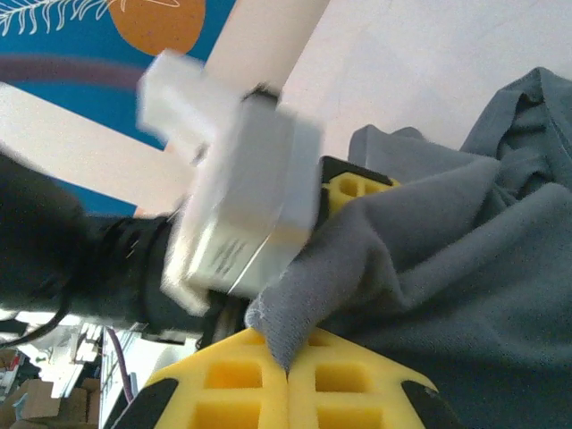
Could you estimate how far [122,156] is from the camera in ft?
2.115

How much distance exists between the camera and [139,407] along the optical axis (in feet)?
0.183

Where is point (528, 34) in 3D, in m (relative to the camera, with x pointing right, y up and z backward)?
(0.203, 0.150, -0.290)

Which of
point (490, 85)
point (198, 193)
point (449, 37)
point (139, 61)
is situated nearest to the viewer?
point (198, 193)

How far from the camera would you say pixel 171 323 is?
15.2cm

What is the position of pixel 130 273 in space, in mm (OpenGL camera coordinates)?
(-67, -26, -153)

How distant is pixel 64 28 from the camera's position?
0.534 m

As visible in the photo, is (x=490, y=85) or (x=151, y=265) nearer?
(x=151, y=265)

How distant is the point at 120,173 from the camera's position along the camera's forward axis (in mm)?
655

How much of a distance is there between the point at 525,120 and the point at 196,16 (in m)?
0.545

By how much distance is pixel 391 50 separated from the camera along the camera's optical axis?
428 mm

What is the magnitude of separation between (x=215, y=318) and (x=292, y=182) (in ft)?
0.249

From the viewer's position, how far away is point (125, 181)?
666mm

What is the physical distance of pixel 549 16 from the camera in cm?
28.1

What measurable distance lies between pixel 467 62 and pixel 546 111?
11.8cm

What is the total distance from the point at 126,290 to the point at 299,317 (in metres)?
0.104

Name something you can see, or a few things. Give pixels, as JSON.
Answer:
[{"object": "cloth", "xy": [429, 268]}]

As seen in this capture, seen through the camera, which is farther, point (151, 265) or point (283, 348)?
point (151, 265)
